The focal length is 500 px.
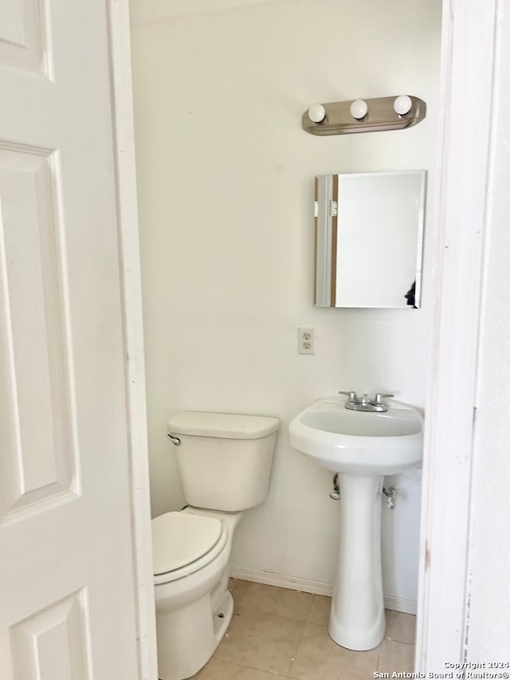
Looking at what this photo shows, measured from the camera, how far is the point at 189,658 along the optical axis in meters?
1.67

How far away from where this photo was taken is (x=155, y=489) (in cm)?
229

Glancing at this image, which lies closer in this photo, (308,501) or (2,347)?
(2,347)

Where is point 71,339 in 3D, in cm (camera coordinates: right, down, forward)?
(-32, 0, 86)

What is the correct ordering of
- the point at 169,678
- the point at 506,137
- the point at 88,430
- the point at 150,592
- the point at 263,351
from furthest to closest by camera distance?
the point at 263,351 > the point at 169,678 > the point at 150,592 > the point at 88,430 > the point at 506,137

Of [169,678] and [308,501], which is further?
[308,501]

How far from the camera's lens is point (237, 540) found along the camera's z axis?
2.21 meters

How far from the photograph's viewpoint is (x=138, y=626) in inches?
42.8

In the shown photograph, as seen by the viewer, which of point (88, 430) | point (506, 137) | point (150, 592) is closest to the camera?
point (506, 137)

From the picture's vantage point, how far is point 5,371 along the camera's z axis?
767 millimetres

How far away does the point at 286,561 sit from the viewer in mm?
2139

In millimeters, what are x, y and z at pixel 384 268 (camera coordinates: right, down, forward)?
(478, -265, 1839)

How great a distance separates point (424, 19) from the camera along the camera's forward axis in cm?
170

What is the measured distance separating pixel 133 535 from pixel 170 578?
1.84 feet

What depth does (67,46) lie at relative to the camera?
82 centimetres

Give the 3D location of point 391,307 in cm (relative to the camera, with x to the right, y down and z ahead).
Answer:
(50, -12, 183)

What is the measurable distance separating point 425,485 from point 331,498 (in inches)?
45.7

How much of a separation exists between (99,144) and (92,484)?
0.62 meters

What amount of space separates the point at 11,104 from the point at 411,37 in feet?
4.93

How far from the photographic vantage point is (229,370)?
211cm

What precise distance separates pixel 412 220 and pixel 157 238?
1.05 metres

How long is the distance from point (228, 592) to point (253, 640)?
9.2 inches

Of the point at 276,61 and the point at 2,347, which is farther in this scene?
the point at 276,61
